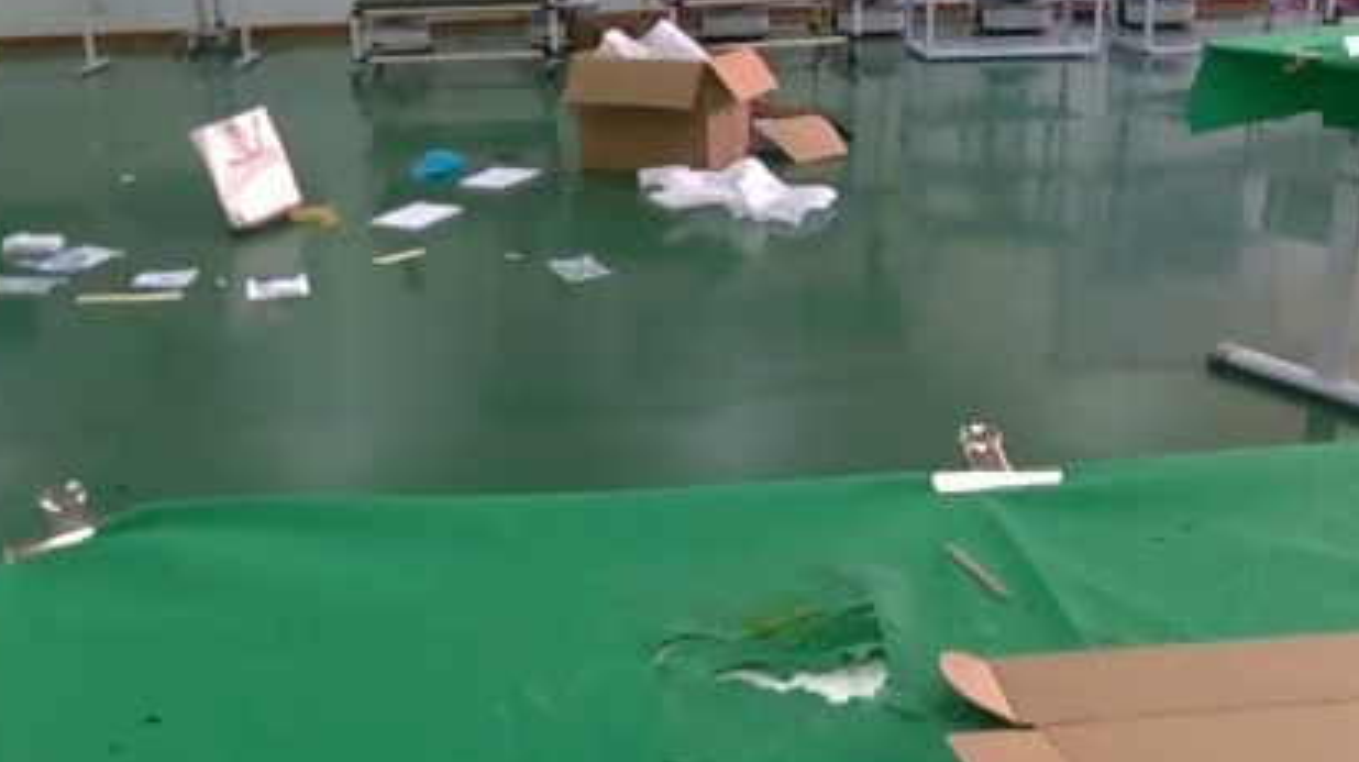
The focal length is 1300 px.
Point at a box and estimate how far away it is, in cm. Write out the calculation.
Location: (648, 110)
Opposite edges: (575, 110), (747, 110)
Size in pixels = 747 - 575 = 172 px
True size ≈ 61.7 cm
Depth = focal length * true size / size in pixels = 1300 * 61.7 / 172 = 466.3 cm
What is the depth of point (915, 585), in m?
0.650
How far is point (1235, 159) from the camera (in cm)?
461.2
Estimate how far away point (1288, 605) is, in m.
0.627
